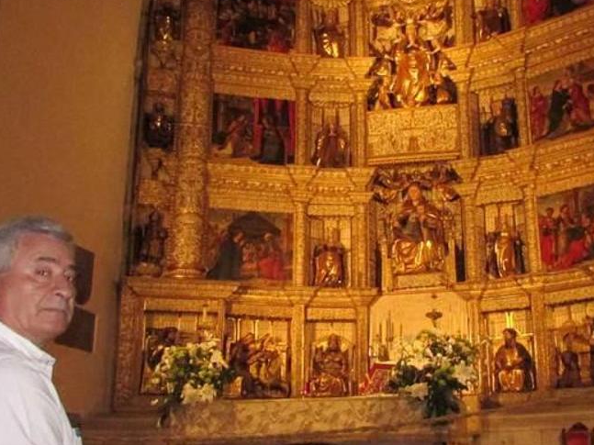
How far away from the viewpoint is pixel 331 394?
12.2 metres

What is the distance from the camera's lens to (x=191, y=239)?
1289 centimetres

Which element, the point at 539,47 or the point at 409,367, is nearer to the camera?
the point at 409,367

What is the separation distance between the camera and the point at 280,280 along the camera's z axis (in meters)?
13.3

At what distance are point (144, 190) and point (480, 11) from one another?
20.4 feet

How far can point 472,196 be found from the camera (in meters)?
13.2

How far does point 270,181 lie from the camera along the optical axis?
44.8 ft

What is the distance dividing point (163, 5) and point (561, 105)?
258 inches

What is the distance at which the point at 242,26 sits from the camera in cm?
1439

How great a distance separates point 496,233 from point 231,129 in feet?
14.9

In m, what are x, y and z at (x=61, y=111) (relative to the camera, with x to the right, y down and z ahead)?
(-3.07, -1.46, 11.50)

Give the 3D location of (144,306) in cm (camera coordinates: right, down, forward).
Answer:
(-217, 121, 1243)

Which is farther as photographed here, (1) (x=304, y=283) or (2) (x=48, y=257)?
(1) (x=304, y=283)

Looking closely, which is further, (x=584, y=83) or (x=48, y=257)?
(x=584, y=83)

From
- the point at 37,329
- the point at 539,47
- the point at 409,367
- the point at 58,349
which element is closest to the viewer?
the point at 37,329

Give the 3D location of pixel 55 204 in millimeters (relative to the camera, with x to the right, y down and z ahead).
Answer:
(-3082, -236, 11231)

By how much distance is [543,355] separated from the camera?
11.8 meters

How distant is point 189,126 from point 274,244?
2.27 meters

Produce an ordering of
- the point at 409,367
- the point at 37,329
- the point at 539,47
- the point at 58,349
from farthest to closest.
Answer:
1. the point at 539,47
2. the point at 58,349
3. the point at 409,367
4. the point at 37,329

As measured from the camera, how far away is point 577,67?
41.1 feet

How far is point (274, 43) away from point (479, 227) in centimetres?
465

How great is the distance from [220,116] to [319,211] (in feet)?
7.22

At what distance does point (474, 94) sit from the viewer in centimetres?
1374
